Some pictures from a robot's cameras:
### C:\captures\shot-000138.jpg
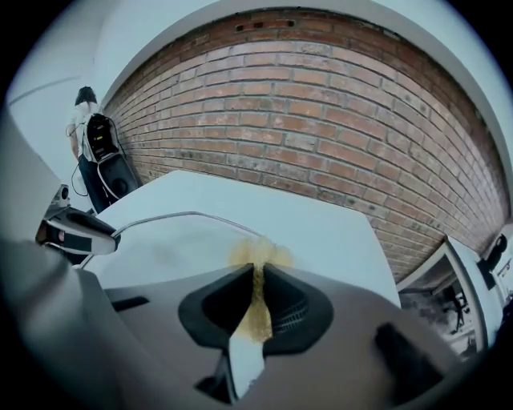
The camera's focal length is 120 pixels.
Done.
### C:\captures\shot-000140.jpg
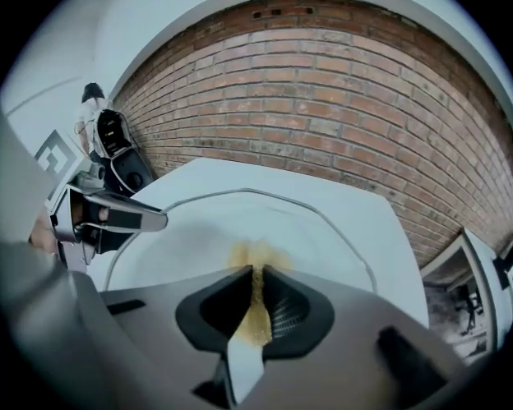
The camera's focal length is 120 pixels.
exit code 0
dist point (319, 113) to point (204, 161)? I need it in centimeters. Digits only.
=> 50.9
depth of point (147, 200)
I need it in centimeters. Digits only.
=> 30.7
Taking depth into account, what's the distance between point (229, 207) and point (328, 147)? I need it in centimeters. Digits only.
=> 43.6
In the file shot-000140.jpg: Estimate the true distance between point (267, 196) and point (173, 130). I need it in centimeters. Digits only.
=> 84.9
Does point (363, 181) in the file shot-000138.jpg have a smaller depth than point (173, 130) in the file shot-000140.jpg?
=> yes
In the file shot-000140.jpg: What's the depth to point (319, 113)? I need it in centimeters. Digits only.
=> 36.4
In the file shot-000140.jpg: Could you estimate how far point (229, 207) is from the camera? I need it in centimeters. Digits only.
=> 29.2
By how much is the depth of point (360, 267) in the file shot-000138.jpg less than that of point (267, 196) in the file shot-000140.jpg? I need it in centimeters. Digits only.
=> 13.0
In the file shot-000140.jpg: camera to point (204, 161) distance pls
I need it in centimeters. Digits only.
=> 52.2
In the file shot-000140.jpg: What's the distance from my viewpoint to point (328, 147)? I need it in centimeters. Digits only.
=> 42.3
